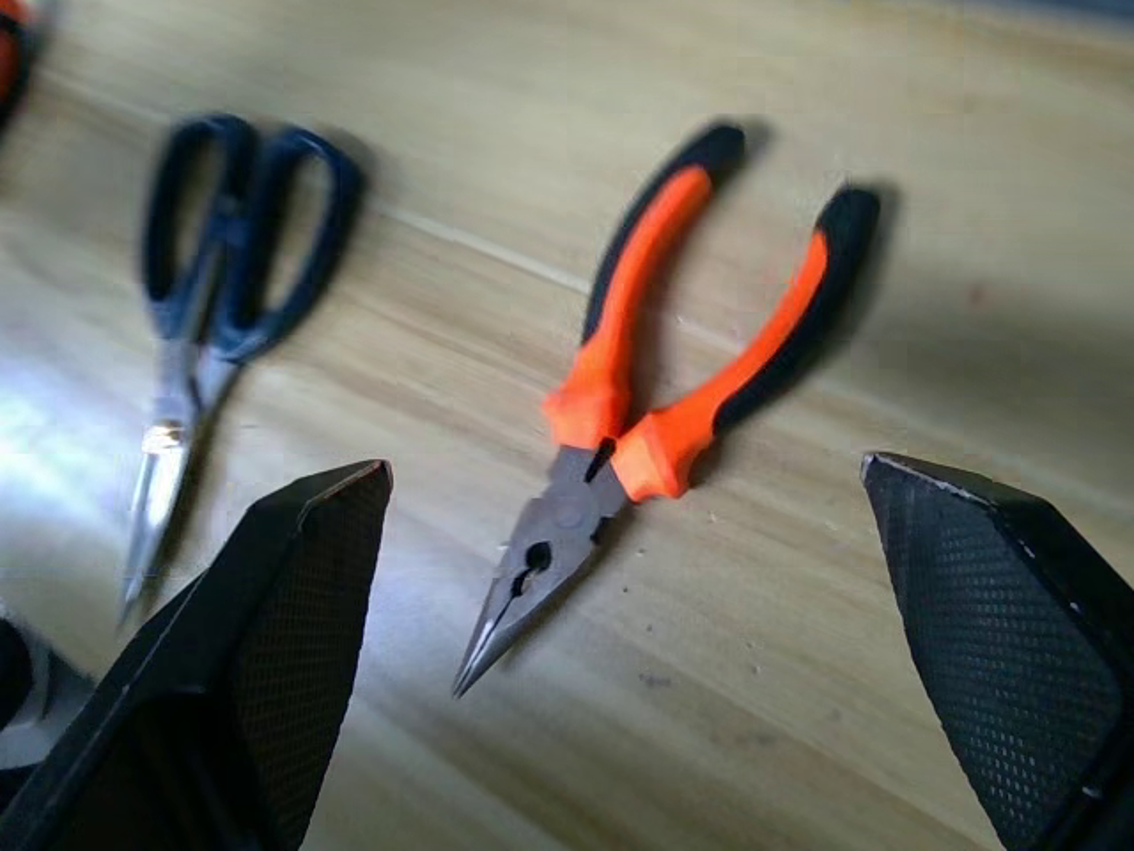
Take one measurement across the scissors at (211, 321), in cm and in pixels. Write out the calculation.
Physical size ≈ 15.8 cm
Opposite edges: (126, 566), (278, 133)
Apparent size = sqrt((278 - 126)^2 + (566 - 133)^2) = 459 px
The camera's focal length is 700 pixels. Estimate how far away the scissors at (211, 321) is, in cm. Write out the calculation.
Distance = focal length * physical size / apparent size = 700 * 15.8 / 459 = 24.1 cm
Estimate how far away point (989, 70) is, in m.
0.166
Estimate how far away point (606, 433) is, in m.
0.178
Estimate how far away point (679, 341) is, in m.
0.184
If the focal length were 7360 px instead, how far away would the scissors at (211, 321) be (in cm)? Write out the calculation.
Distance = focal length * physical size / apparent size = 7360 * 15.8 / 459 = 253.4 cm
